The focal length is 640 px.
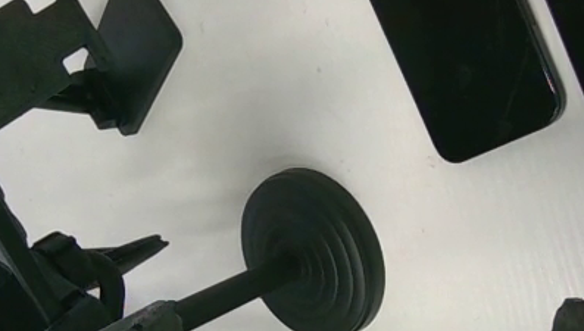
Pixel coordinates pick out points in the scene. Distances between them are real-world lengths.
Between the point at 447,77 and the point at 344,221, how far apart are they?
0.361ft

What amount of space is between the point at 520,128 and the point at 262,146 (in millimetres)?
185

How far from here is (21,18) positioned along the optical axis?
435 mm

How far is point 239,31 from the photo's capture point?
40.7 centimetres

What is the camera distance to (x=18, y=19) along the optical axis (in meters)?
0.436

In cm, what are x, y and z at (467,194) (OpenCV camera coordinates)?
(8.9, 1.5, 31.3)

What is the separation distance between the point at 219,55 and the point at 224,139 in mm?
56

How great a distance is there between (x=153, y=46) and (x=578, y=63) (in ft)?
0.996

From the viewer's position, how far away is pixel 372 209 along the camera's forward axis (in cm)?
36.3

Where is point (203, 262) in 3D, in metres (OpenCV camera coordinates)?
(-0.067, 0.077, 0.505)

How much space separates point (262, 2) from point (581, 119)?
0.202 meters

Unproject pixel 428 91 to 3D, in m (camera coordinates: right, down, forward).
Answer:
(0.067, -0.036, 0.309)

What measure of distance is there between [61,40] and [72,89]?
0.078 m

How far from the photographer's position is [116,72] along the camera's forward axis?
1.663ft

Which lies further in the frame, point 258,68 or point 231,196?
point 231,196

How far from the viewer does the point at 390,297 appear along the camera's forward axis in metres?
0.369

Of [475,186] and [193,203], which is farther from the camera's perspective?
[193,203]

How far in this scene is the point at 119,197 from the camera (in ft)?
1.884

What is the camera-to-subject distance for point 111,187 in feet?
1.908

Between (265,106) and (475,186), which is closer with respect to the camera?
(475,186)

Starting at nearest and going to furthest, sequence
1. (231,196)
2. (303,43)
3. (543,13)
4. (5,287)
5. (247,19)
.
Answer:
(543,13) < (5,287) < (303,43) < (247,19) < (231,196)

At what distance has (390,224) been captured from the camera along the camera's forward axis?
0.355 meters

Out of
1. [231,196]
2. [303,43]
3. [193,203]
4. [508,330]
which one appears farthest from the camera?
[193,203]
